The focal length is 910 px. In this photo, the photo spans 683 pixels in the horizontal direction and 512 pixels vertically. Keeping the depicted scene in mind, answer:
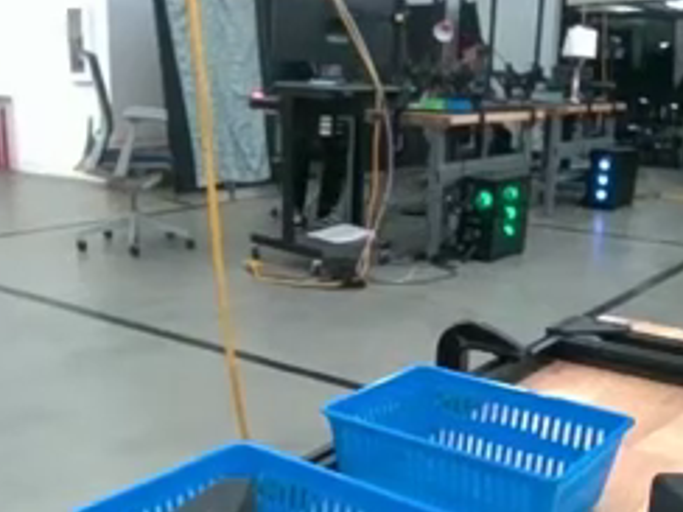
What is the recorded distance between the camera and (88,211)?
5.902 m

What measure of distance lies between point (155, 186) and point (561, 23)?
2905 millimetres

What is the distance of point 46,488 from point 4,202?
3.926 meters

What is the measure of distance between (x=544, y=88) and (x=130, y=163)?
2.708 m

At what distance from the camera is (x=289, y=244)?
16.565ft

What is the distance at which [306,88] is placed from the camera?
4581 millimetres

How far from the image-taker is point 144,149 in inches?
236.84

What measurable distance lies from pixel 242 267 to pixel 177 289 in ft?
1.844

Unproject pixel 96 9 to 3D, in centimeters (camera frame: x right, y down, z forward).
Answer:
(-158.1, -157.6, 607.8)

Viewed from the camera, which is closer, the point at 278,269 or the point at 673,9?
the point at 278,269

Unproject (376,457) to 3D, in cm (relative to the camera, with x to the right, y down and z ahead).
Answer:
(1.9, 11.3, 49.8)

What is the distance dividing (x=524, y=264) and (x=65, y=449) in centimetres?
315.9

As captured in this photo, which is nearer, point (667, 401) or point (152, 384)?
point (667, 401)

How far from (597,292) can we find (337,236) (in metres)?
1.418

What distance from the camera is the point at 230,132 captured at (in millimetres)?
4855

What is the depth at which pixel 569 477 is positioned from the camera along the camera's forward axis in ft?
1.467

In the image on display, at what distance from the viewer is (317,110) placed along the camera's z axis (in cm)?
494.7

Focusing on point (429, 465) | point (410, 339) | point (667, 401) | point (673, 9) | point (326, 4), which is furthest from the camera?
point (673, 9)

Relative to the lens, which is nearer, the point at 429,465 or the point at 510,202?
the point at 429,465

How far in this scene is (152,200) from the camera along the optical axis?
6184 mm

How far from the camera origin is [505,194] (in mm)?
5335

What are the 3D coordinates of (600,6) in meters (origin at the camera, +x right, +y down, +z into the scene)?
(1.677, -1.601, 6.003)

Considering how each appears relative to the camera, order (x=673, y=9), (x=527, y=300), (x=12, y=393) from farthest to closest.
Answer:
(x=673, y=9), (x=527, y=300), (x=12, y=393)
